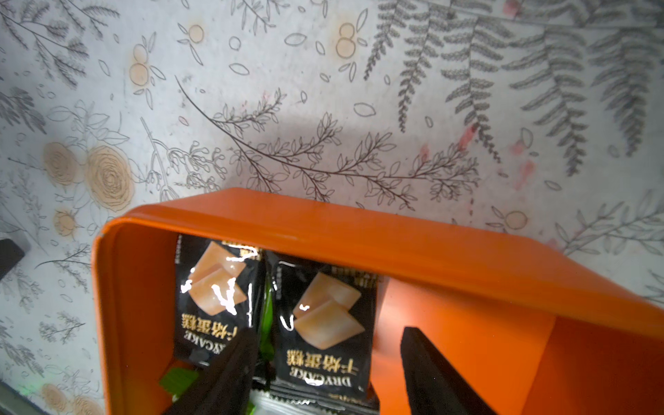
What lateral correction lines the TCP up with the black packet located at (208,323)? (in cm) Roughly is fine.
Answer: Left 6 centimetres
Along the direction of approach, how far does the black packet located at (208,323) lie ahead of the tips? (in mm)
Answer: 12 millimetres
